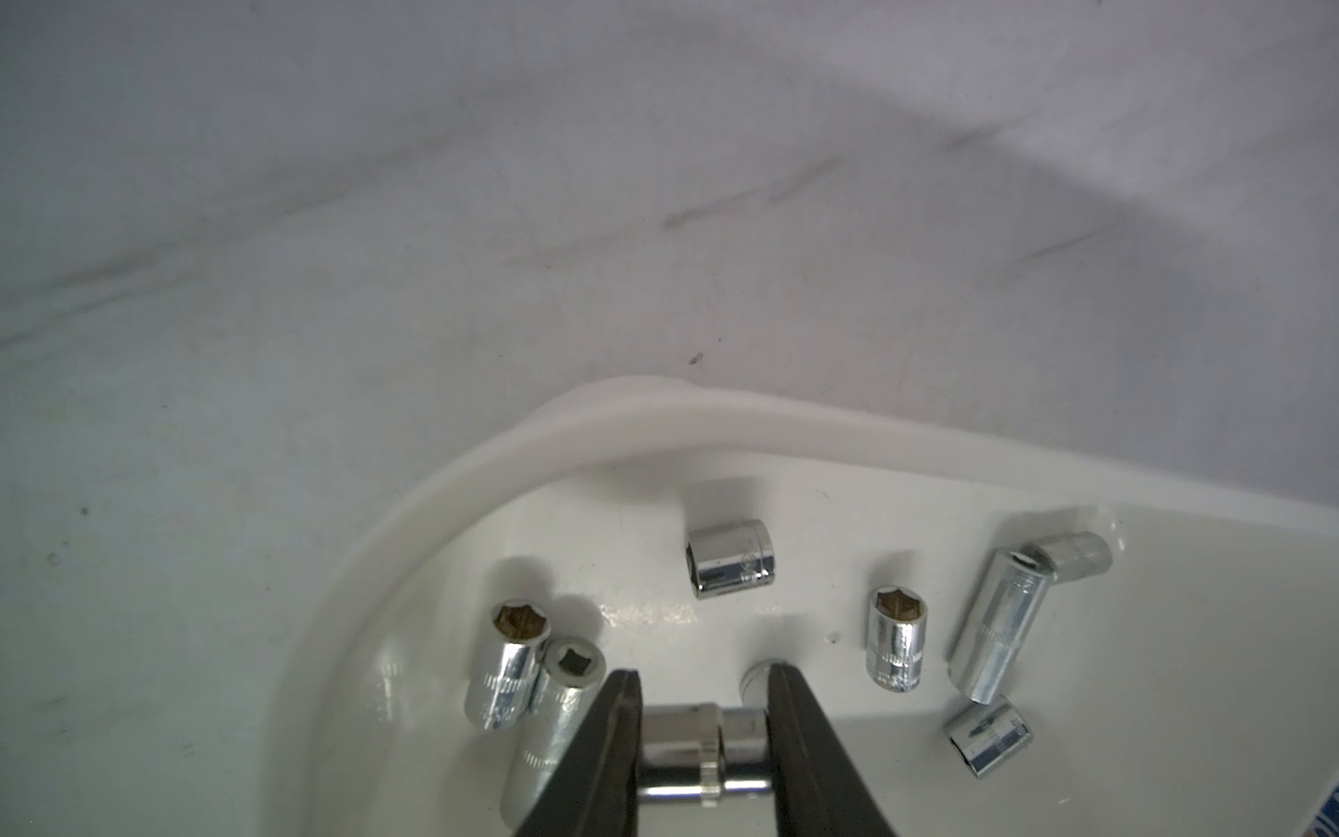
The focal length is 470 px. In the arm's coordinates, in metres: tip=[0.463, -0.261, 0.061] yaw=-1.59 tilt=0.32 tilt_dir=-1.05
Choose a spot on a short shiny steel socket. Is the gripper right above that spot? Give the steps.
Short shiny steel socket: pixel (513, 640)
Spot straight below the gripper: (685, 682)
Gap right in the image ≈ -0.036 m
Gap up in the image ≈ -0.005 m, ignoring height (the point only appears above the landing spot because of the viewpoint)
Image right, in the arm's axes = (cos(yaw), sin(yaw)) = (cos(-1.59), sin(-1.59)) = (-0.019, -1.000)
Image up, in the arm's axes = (-sin(yaw), cos(yaw)) = (1.000, -0.019)
Move = gap right × image right + gap up × image up = -0.036 × (-0.019, -1.000) + (-0.005) × (1.000, -0.019) = (-0.004, 0.036) m
Target = tip + move = (0.463, -0.261) + (-0.004, 0.036) = (0.459, -0.225) m
Distance to move = √((-0.004)² + 0.036²) = 0.036 m
Lined up (within 0.02 m)? 0.036 ≥ 0.02, so no
